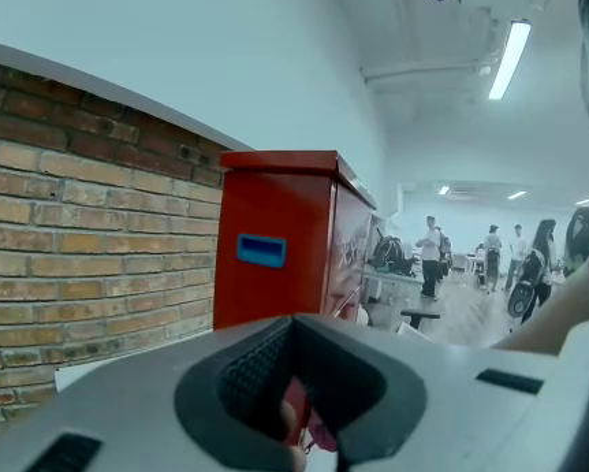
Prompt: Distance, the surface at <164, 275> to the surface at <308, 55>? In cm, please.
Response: approx. 120.7 cm

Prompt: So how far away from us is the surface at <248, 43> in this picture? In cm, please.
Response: approx. 52.1 cm

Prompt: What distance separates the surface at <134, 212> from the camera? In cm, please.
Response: approx. 47.2 cm

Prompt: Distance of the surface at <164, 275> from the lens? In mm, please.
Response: approx. 571 mm

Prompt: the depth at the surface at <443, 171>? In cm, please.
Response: approx. 285.4 cm

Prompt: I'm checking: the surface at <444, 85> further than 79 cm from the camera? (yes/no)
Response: yes

